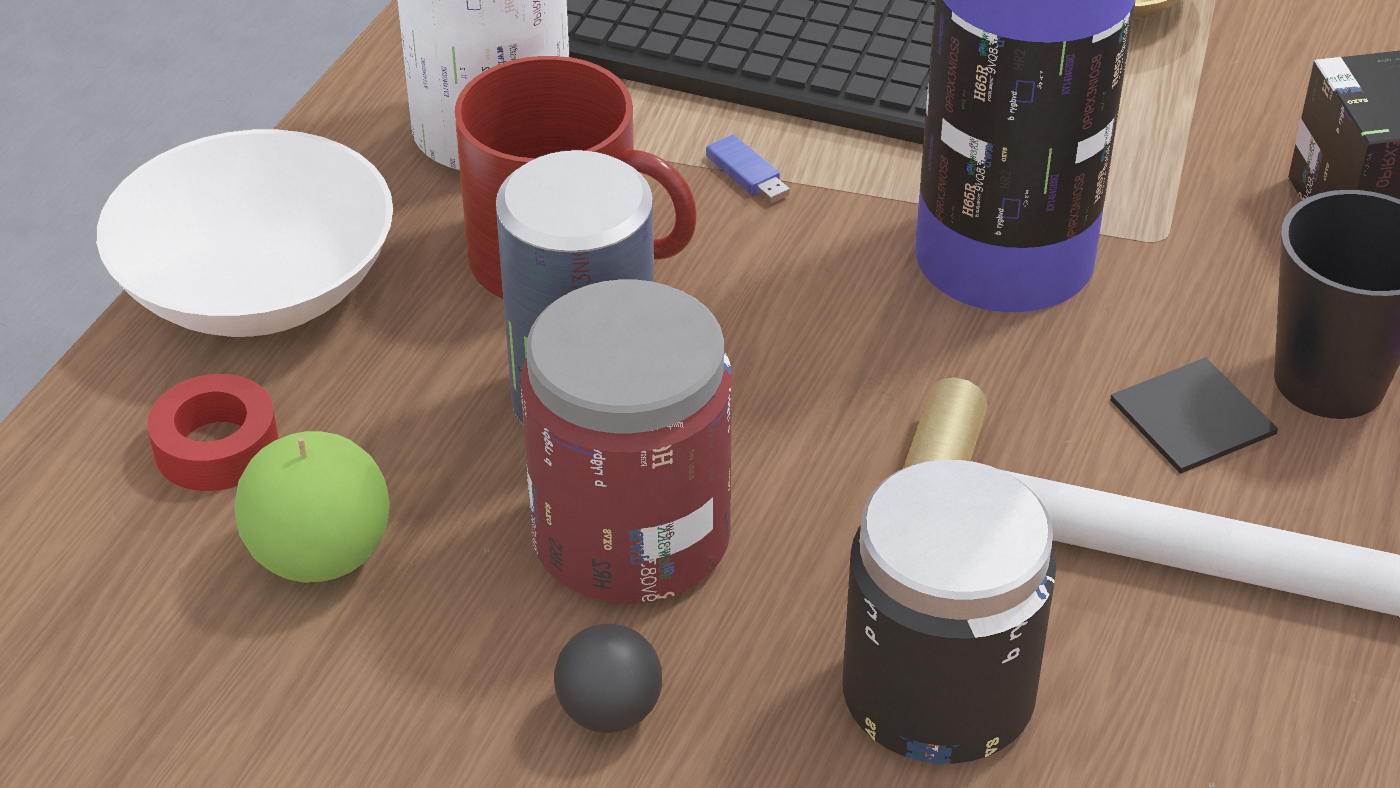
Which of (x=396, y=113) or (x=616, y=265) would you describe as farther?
(x=396, y=113)

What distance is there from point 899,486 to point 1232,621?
17.8cm

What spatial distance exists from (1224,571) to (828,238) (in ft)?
0.916

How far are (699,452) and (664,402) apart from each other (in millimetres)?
34

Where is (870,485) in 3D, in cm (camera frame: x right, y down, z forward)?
(7.5, 4.0, 101.4)

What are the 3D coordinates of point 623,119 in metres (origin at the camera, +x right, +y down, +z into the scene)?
(-0.035, -0.127, 1.063)

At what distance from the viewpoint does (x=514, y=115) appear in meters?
1.115

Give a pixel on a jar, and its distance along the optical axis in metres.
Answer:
(948, 611), 0.840 metres

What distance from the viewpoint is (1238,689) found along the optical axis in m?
0.931

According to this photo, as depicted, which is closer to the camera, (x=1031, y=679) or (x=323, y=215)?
(x=1031, y=679)

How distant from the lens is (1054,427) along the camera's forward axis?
1.041 meters

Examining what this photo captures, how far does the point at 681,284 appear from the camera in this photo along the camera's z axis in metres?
1.112

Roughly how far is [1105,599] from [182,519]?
0.398 meters

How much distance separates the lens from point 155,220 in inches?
43.85

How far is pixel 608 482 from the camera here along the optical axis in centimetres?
90.8

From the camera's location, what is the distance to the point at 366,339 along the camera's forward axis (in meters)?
1.084

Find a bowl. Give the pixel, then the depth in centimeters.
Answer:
(246,230), 113.4 centimeters

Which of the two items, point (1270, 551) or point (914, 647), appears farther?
point (1270, 551)

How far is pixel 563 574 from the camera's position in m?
0.960
